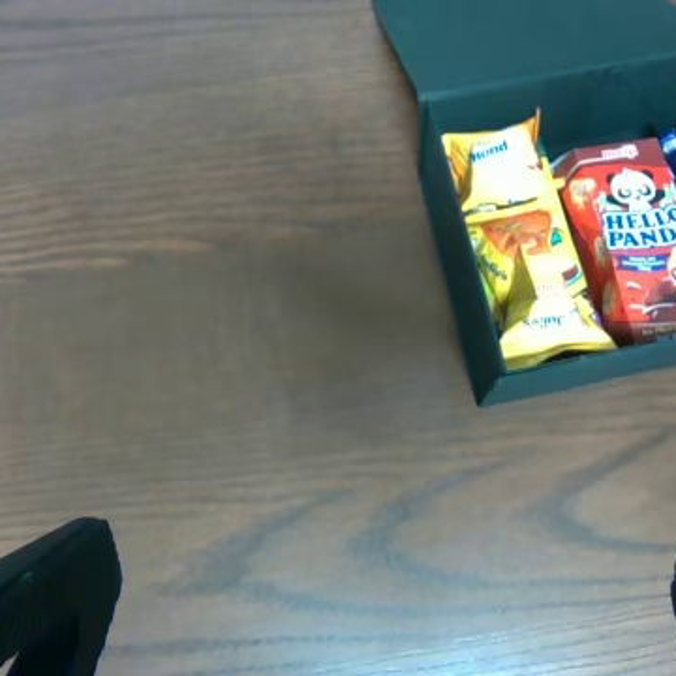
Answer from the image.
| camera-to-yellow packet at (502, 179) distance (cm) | 37.4 |
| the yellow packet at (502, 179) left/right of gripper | right |
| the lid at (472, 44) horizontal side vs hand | right |
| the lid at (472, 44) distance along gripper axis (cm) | 38.0 |
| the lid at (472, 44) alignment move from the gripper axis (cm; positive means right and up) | 5.4, 7.0 |
